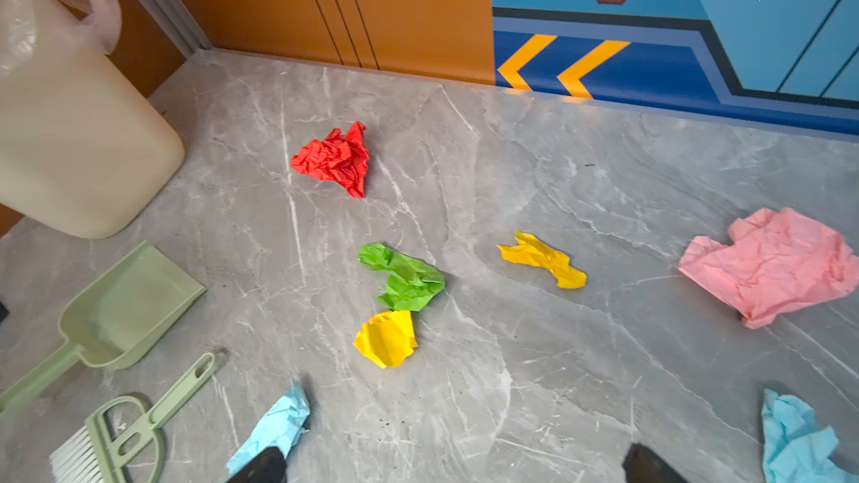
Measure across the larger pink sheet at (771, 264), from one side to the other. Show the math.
True span ≈ 9.0 cm
Edges: (752, 213), (789, 312)
Span in pixels = √((789 - 752)² + (312 - 213)²) = 106 px
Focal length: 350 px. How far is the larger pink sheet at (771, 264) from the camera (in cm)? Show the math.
Distance from the camera = focal length · true span / span in pixels = 350 · 9.0 / 106 = 29.7 cm
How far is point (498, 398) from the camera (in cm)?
28.9
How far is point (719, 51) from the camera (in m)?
0.363
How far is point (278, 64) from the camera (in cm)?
58.4
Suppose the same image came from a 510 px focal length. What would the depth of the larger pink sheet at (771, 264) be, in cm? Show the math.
Distance from the camera = focal length · true span / span in pixels = 510 · 9.0 / 106 = 43.3 cm
